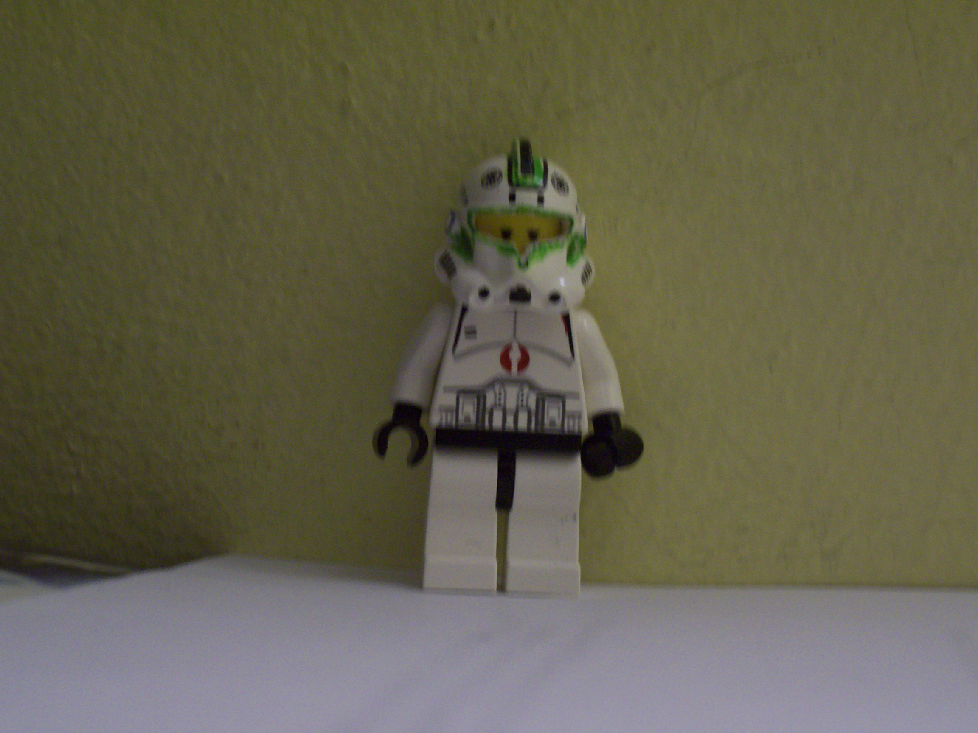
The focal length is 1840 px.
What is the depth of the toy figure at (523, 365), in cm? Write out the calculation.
Endpoints: (569, 176), (429, 588)
Real size: about 4.5 cm
Size in pixels = sqrt((569 - 429)^2 + (588 - 176)^2) = 435 px
Depth = focal length * real size / size in pixels = 1840 * 4.5 / 435 = 19.0 cm
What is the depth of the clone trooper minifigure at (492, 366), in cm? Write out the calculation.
Endpoints: (567, 175), (426, 588)
Real size: about 4.5 cm
Size in pixels = sqrt((567 - 426)^2 + (588 - 175)^2) = 436 px
Depth = focal length * real size / size in pixels = 1840 * 4.5 / 436 = 19.0 cm
